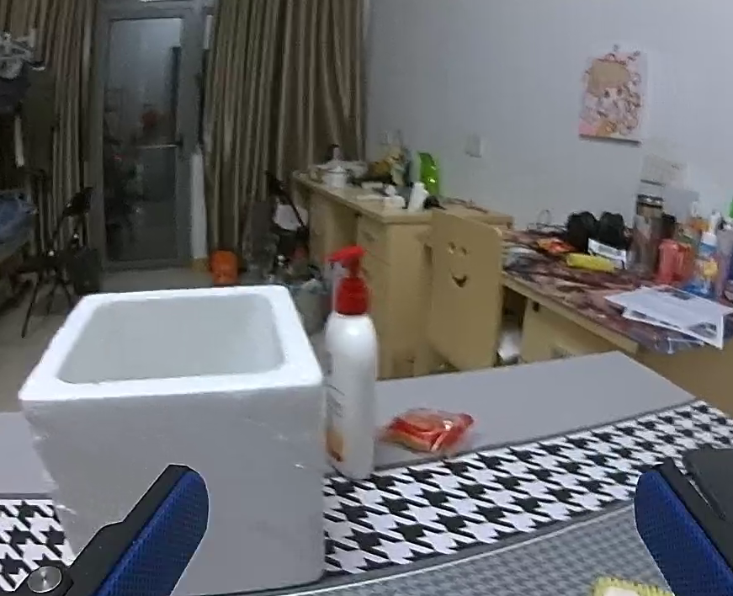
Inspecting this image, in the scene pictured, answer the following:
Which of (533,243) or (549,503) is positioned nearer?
(549,503)

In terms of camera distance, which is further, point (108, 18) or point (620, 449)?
point (108, 18)

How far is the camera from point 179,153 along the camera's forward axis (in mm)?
3644

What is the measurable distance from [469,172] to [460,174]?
84 millimetres

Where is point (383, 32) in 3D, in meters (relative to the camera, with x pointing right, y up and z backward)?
(0.082, 1.899, -3.370)

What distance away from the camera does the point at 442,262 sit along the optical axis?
1420 mm

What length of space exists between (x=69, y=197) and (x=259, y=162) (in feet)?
4.76

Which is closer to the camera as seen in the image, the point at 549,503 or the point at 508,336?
the point at 549,503

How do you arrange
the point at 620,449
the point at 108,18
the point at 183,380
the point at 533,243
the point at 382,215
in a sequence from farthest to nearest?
the point at 108,18 > the point at 382,215 > the point at 533,243 > the point at 620,449 > the point at 183,380

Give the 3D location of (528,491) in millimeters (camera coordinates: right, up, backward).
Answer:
(141, -172, -422)

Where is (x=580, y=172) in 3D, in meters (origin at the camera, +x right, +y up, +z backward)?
(0.741, 0.449, -1.674)

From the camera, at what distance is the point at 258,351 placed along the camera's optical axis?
0.41m

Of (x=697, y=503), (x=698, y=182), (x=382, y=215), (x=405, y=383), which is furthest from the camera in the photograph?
(x=382, y=215)

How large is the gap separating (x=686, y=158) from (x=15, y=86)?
10.200 ft

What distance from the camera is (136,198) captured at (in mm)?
3637

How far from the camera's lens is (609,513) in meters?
0.39

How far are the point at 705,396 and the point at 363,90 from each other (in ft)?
11.26

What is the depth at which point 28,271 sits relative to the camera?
2.73 m

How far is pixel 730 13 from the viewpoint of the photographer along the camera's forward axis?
98.8 cm

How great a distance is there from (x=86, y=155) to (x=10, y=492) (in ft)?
12.04

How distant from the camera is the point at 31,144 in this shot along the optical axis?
110.30 inches

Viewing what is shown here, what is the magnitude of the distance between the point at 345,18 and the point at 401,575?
13.050ft

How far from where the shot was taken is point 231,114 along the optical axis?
3513mm
